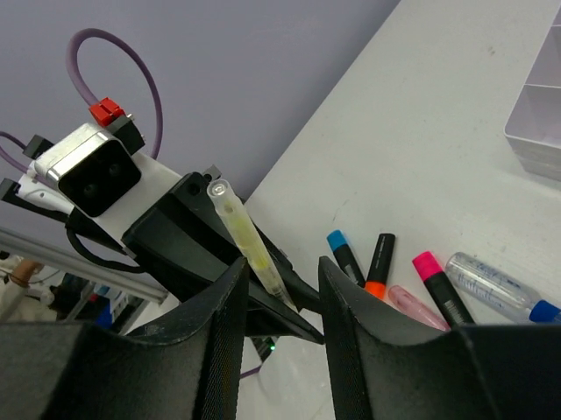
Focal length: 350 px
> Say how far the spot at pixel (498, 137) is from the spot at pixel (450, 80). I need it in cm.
15.1 centimeters
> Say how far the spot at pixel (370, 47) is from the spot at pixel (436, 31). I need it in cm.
15.5 centimeters
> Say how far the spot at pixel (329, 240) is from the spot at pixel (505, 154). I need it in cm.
26.2 centimeters
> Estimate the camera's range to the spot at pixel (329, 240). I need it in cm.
54.0 centimeters
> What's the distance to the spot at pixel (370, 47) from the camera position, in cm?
73.7 centimeters
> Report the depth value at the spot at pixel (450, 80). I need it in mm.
537 millimeters
